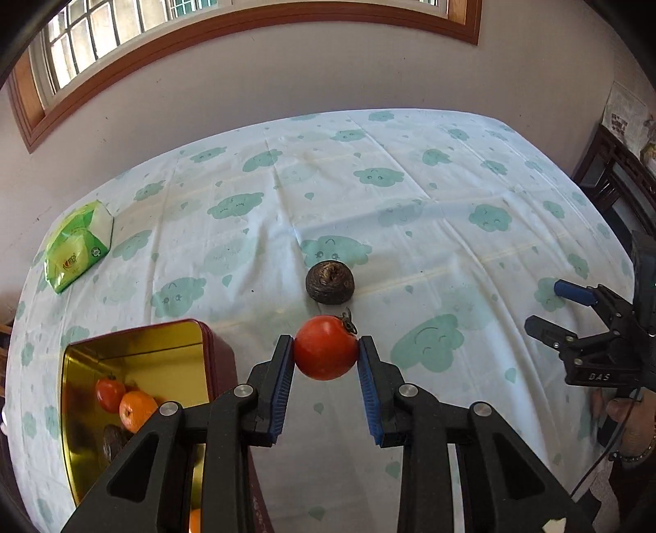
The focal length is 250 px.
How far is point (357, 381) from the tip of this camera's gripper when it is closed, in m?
0.064

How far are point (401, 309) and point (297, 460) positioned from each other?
0.476 feet

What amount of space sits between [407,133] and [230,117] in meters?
0.481

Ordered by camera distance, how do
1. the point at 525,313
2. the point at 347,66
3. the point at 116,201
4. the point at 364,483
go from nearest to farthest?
1. the point at 364,483
2. the point at 525,313
3. the point at 116,201
4. the point at 347,66

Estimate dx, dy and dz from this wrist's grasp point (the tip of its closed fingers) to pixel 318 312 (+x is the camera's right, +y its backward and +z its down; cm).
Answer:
(-0.6, -7.5, -0.7)

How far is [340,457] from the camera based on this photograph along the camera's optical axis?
0.143m

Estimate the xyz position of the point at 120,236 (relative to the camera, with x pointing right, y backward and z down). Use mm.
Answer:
(-298, -273, -61)

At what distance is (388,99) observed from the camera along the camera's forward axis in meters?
0.620

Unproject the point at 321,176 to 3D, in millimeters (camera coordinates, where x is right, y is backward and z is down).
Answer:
(-6, -308, -132)

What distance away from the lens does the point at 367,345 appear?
0.105 meters

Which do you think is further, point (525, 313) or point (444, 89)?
point (444, 89)

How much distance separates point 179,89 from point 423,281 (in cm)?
72.4

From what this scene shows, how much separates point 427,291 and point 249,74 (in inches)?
26.39

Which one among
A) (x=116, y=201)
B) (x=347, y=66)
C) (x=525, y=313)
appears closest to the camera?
(x=525, y=313)

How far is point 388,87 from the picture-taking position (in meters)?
0.589

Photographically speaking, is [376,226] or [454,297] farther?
[376,226]

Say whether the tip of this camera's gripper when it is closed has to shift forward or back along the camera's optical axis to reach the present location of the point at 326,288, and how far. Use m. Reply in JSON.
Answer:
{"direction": "forward", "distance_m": 0.063}

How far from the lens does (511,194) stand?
294 mm

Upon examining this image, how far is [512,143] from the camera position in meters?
0.411

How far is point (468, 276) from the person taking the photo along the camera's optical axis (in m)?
0.219

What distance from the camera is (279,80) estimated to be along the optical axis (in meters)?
0.512

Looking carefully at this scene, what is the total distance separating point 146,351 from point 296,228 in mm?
193

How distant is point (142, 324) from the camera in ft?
0.659

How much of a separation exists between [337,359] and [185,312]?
17.0cm

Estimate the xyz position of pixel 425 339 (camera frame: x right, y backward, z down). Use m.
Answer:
(0.080, -0.189, 0.049)

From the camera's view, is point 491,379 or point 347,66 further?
point 347,66

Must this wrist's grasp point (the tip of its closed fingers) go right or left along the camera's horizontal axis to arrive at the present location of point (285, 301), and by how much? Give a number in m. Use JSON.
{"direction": "left", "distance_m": 0.034}
